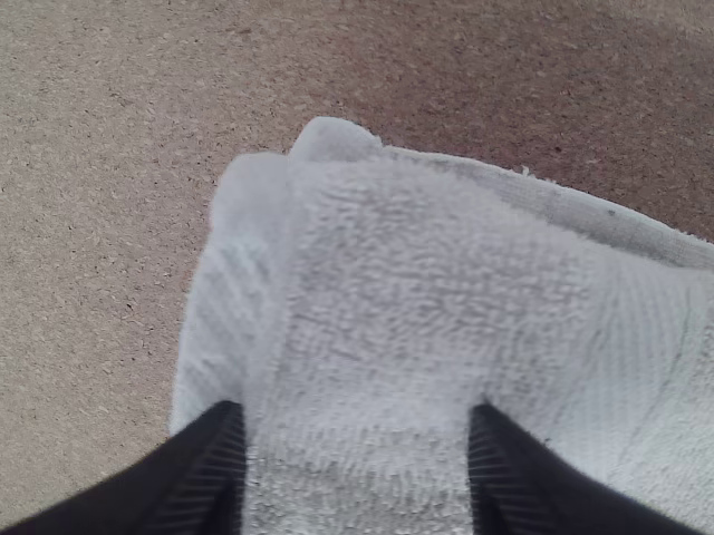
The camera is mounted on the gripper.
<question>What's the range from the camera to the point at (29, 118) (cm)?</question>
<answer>14.0</answer>
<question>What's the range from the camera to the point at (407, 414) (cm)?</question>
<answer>12.0</answer>
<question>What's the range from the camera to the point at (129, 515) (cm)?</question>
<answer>5.6</answer>
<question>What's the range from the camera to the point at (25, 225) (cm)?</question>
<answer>14.6</answer>
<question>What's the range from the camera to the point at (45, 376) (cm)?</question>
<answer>15.5</answer>
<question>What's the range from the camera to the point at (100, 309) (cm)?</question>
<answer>15.0</answer>
